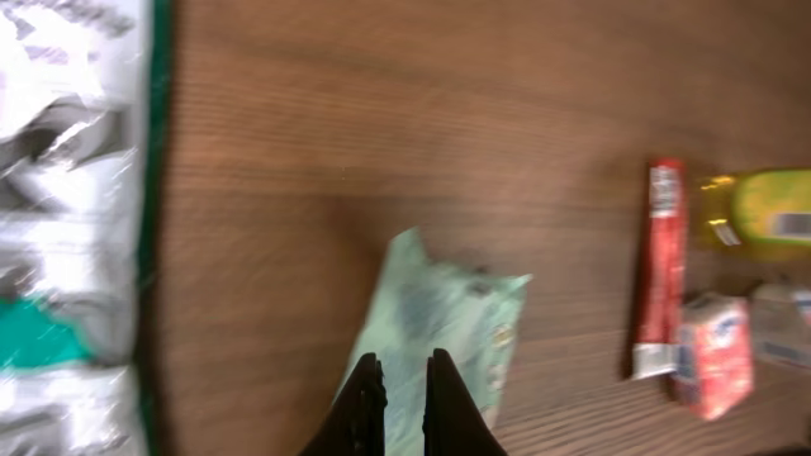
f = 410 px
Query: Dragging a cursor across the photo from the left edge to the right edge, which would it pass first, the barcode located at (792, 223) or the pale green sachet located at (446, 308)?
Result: the pale green sachet
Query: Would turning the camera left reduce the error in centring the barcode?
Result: no
